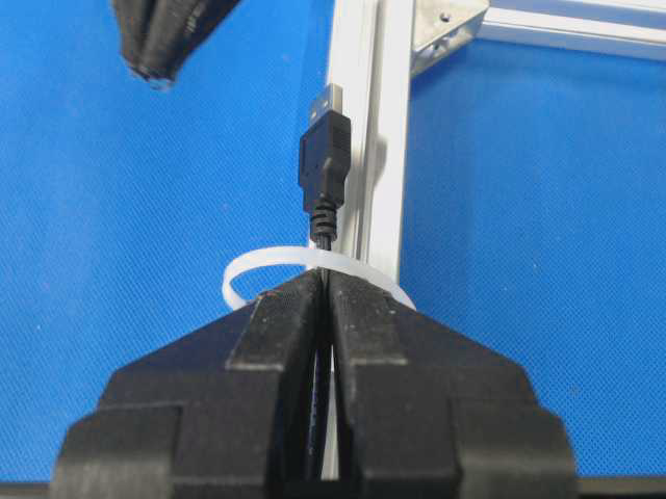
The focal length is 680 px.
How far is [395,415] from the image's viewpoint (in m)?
0.081

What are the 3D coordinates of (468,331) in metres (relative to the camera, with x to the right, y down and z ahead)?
(0.049, 0.025, 0.234)

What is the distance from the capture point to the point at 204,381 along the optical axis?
0.087 m

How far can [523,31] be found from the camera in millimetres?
269

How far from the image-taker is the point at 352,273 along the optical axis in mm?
141

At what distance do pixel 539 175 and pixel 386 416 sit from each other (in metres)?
0.201

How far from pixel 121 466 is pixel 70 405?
158 mm

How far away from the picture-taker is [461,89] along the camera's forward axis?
0.273 metres

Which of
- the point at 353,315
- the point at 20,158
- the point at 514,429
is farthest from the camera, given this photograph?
the point at 20,158

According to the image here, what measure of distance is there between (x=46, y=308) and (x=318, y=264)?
128 mm

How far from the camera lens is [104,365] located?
222 mm

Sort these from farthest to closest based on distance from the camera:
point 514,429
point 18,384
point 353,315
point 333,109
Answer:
point 18,384 > point 333,109 > point 353,315 > point 514,429

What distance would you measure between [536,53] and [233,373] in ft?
0.775

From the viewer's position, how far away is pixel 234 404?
0.082 meters

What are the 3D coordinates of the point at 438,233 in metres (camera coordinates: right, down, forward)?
(0.040, -0.009, 0.248)

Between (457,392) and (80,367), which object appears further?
(80,367)

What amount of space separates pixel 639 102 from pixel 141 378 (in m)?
0.253

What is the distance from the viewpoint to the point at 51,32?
274mm

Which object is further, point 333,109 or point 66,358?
point 66,358

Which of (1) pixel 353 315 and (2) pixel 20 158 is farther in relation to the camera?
(2) pixel 20 158

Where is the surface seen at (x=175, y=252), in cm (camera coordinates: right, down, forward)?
(-5.4, -0.2, 24.0)

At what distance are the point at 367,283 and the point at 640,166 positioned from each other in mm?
172

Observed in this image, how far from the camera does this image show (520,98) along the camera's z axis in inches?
10.75
